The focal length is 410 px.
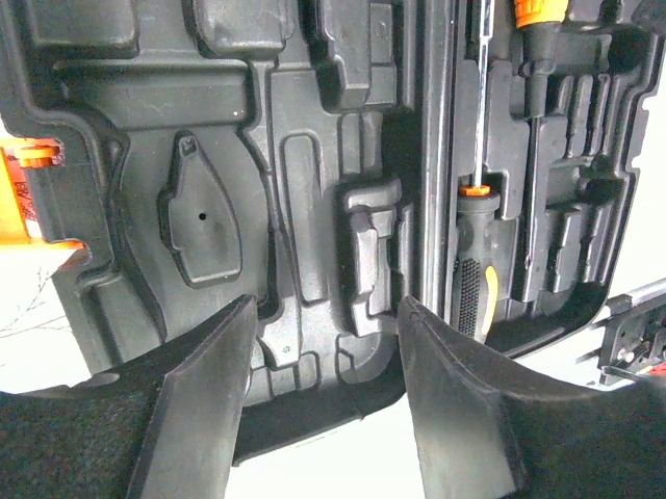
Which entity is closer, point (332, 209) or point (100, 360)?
point (100, 360)

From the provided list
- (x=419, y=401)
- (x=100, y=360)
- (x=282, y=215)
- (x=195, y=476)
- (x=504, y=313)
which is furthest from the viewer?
(x=504, y=313)

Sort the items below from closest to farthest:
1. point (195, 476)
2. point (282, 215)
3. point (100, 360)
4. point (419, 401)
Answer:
point (195, 476) → point (419, 401) → point (100, 360) → point (282, 215)

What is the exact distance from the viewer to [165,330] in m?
0.16

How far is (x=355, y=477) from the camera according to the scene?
261mm

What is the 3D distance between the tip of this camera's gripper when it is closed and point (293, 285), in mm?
37

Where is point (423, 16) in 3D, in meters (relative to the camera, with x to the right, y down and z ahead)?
(0.034, -0.093, 0.157)

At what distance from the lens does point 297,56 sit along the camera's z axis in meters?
0.16

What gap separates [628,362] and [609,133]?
0.24m

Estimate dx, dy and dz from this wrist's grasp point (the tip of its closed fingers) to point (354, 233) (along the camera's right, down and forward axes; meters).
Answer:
(0.012, -0.028, 0.027)

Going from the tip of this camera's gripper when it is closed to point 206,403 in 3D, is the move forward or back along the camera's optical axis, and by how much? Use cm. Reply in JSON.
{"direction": "back", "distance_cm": 5.6}

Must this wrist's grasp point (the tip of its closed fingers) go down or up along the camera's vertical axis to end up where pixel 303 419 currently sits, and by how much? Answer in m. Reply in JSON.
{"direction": "down", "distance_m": 0.061}

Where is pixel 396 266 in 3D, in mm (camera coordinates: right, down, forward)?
(28, 5, 188)

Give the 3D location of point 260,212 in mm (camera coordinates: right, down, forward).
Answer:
(-32, -18, 171)

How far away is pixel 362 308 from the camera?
194 millimetres

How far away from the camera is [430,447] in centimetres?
10.4

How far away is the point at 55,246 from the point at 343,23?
123 mm

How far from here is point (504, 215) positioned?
0.698 feet

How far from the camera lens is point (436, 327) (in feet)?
0.36

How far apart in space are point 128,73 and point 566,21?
20.2 cm

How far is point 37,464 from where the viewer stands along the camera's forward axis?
0.04 metres

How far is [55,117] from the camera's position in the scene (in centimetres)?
11.0

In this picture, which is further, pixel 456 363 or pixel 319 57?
pixel 319 57

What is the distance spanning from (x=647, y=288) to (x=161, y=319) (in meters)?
0.40

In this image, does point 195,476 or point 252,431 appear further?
point 252,431

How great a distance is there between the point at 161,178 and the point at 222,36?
5.3 cm

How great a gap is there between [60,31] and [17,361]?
12.2 centimetres
